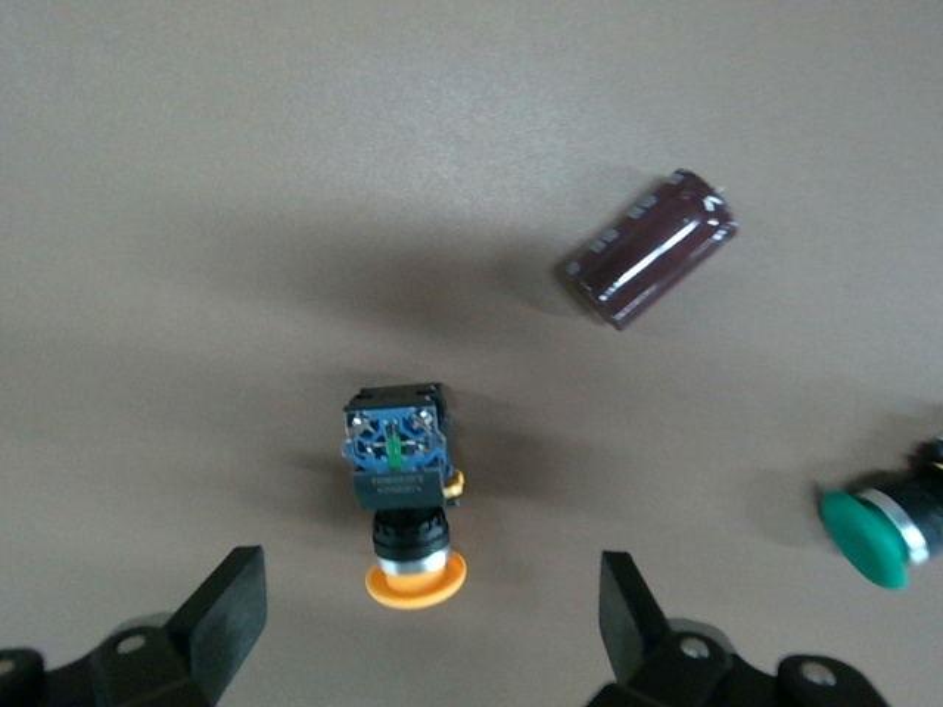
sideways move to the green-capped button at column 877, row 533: 16 centimetres right
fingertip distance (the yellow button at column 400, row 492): 4 centimetres
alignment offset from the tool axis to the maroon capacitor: 7 centimetres right and 9 centimetres up
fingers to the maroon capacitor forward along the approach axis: 3 centimetres
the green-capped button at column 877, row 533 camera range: 21 centimetres
